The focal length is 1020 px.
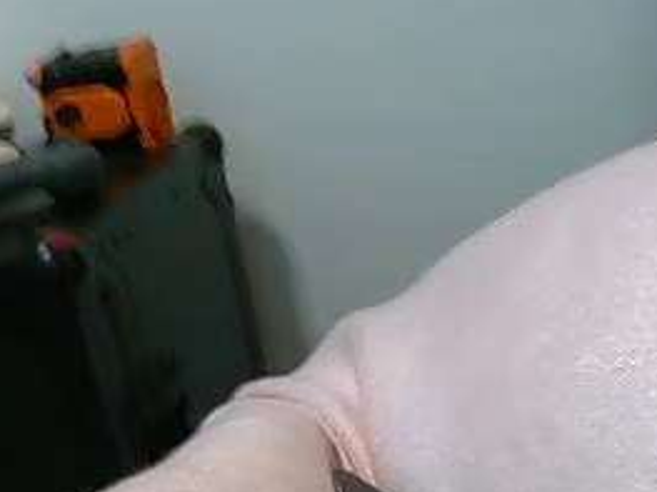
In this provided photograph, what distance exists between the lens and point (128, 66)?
2.418 ft

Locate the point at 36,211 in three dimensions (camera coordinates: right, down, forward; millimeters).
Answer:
(-175, -21, 598)

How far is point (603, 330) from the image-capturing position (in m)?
0.095

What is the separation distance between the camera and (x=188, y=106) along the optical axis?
2.645 feet

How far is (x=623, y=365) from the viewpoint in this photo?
9.1 cm

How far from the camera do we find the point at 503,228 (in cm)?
12.5

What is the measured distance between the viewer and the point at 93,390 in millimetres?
546

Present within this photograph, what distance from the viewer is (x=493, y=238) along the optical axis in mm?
126

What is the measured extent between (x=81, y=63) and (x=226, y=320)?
22.0 centimetres

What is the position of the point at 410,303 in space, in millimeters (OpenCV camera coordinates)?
(10, 7, 128)

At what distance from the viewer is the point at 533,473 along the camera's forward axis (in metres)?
0.090

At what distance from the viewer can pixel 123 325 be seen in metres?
0.578

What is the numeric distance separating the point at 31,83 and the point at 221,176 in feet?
0.522

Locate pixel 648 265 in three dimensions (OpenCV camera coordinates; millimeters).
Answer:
(30, 2, 99)
